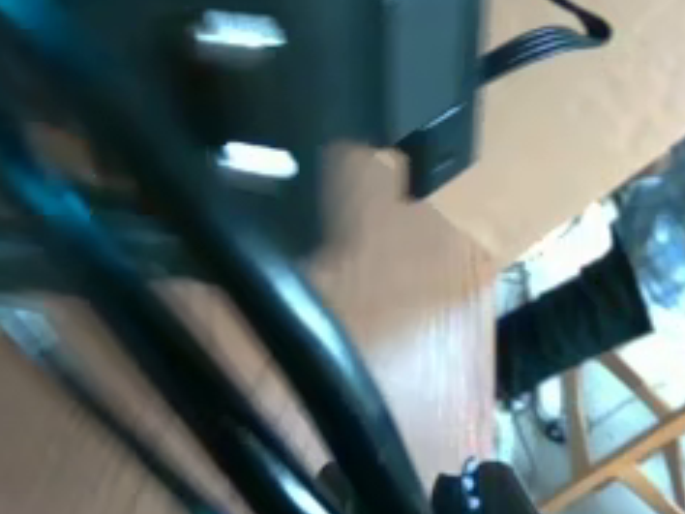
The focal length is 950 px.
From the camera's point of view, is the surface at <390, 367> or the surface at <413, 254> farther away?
the surface at <413, 254>
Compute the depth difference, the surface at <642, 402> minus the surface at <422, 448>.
1596 millimetres
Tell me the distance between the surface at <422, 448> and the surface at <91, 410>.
284 millimetres
